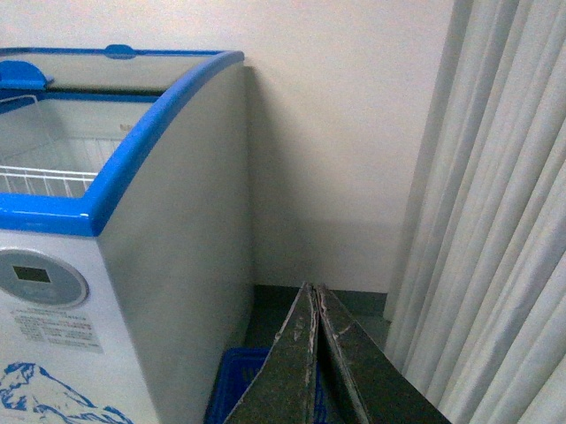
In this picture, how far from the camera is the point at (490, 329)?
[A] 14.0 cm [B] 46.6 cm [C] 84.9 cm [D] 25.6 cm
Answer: [B]
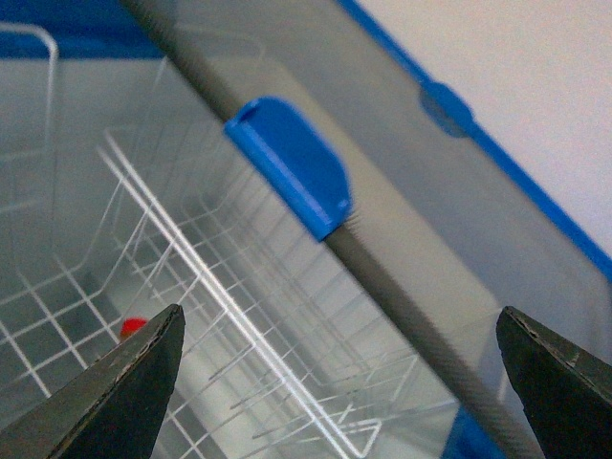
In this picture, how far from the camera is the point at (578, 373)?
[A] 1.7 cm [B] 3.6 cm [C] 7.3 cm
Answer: [C]
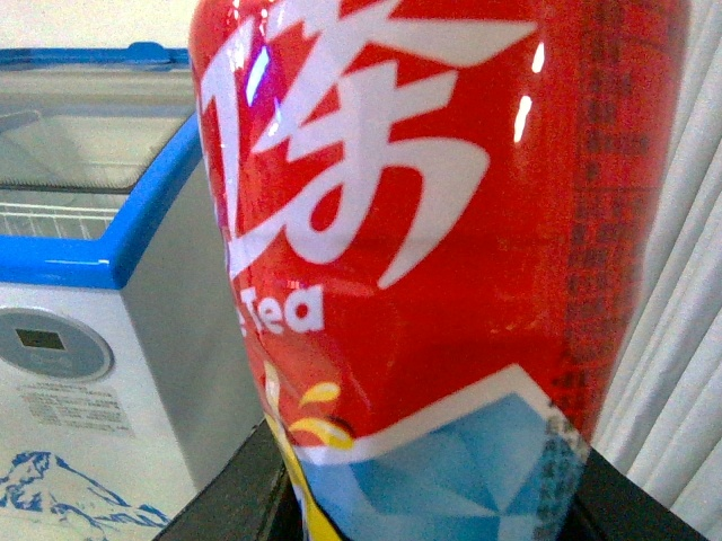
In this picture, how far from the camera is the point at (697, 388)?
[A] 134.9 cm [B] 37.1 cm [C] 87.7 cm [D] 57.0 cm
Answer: [B]
